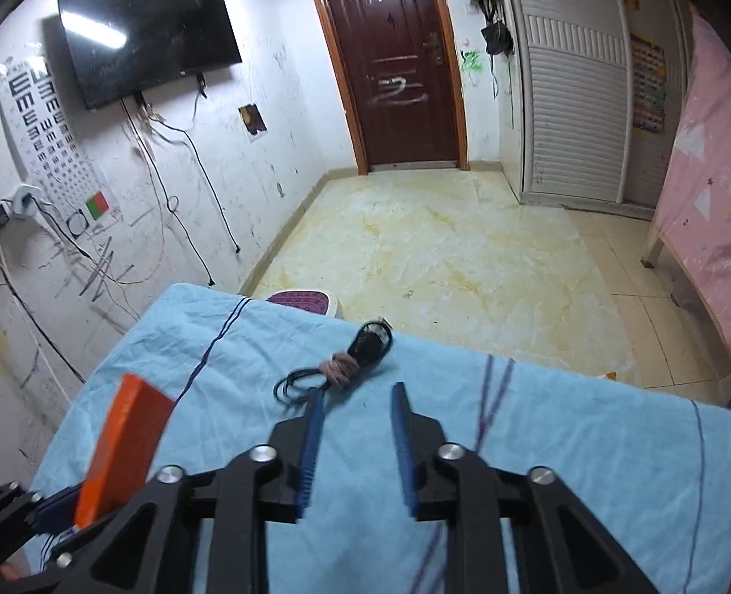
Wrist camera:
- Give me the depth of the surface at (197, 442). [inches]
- 6.5 inches.
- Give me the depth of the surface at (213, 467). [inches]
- 6.0 inches.
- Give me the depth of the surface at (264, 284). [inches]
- 61.9 inches.
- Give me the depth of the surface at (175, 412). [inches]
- 7.3 inches.
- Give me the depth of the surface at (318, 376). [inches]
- 7.5 inches.
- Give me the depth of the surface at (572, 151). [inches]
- 55.1 inches.
